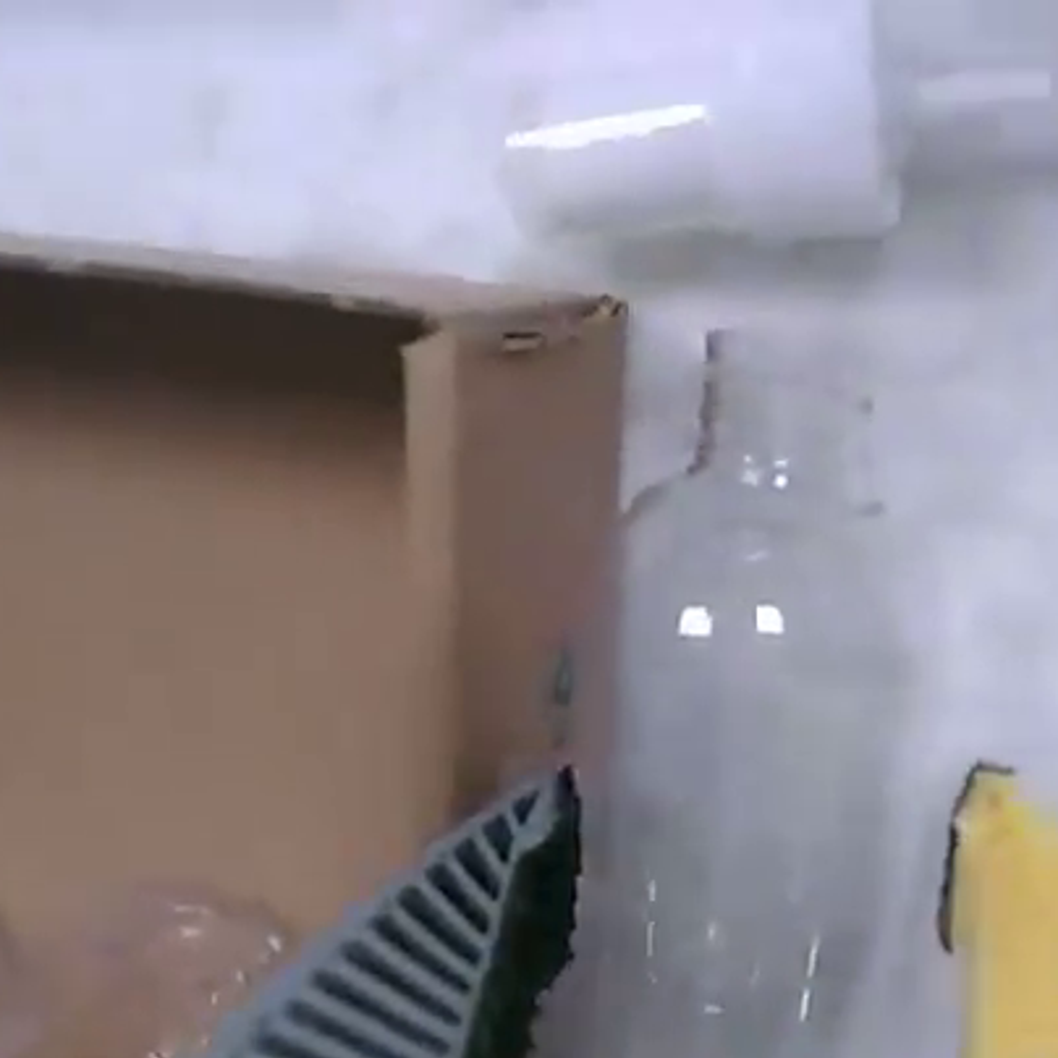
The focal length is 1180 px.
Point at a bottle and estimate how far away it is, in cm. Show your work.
Position in the image: (734, 896)
Opposite edges: (614, 786), (880, 819)
Apparent span = sqrt((880 - 614)^2 + (819 - 786)^2) = 268 px
Actual span: about 4.0 cm
Distance = focal length * actual span / apparent span = 1180 * 4.0 / 268 = 17.6 cm
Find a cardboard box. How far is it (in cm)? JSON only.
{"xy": [221, 551], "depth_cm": 18.7}
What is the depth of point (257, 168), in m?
0.169
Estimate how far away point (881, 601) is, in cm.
16.3
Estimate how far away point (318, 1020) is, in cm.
9.4
